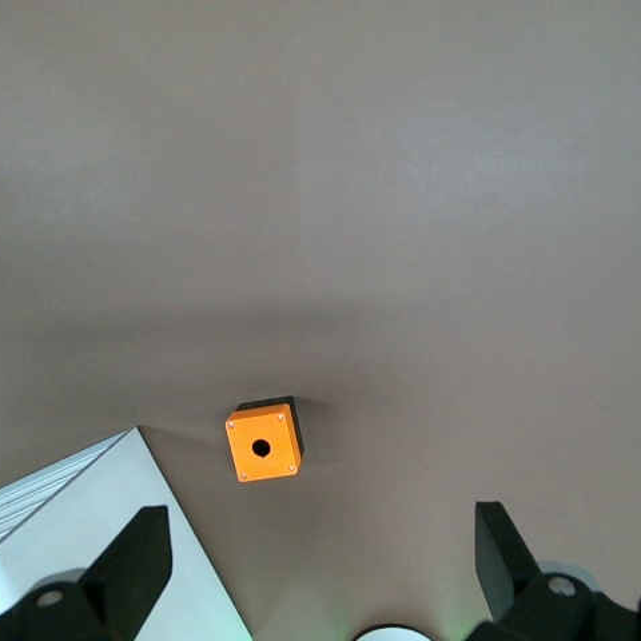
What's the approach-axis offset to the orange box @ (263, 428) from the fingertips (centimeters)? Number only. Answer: 41.9
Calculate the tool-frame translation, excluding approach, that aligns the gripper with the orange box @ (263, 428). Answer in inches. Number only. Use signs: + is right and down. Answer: (-3.6, 4.3)
